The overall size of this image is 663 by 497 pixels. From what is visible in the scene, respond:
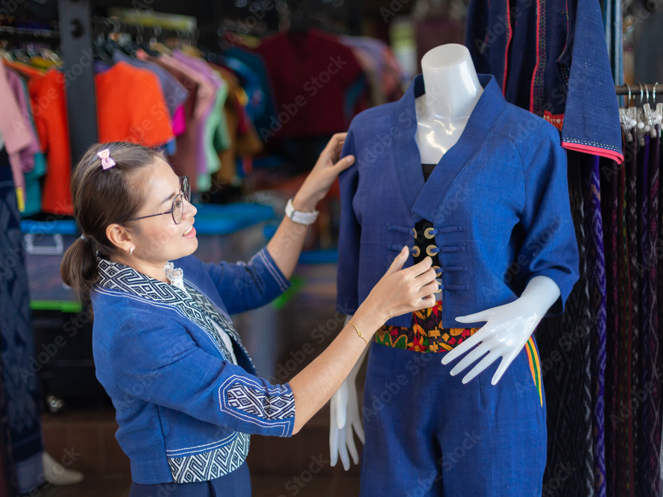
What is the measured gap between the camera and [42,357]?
2.94 m

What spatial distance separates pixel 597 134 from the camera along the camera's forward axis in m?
1.44

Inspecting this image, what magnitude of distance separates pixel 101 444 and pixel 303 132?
7.98 ft

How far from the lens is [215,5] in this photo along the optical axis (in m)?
3.91

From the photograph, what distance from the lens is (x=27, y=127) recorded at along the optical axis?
108 inches

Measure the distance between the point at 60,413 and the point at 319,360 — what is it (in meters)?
2.08

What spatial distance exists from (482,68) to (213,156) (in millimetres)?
1930

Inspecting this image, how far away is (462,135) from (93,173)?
0.80 meters

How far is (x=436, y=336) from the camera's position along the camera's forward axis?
138cm

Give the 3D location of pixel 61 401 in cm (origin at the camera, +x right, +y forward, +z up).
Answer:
(-126, 291, -72)

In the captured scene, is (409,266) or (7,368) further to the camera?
(7,368)

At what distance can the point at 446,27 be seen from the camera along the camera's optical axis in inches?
183

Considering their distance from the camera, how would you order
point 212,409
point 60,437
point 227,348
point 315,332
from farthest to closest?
point 315,332 > point 60,437 > point 227,348 > point 212,409

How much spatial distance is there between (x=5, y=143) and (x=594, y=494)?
2587 millimetres

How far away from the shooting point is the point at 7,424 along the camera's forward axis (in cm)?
220

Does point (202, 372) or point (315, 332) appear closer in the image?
point (202, 372)

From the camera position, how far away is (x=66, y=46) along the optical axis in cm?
267

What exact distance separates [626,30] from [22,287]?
2.32 m

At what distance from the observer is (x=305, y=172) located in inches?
177

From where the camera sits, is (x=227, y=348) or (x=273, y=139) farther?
(x=273, y=139)

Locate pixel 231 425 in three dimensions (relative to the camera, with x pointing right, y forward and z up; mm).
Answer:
(-198, 1228, -353)

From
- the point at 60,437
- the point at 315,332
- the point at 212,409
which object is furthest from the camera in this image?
the point at 315,332

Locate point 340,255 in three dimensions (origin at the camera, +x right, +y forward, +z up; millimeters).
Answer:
(23, 1586, -17)
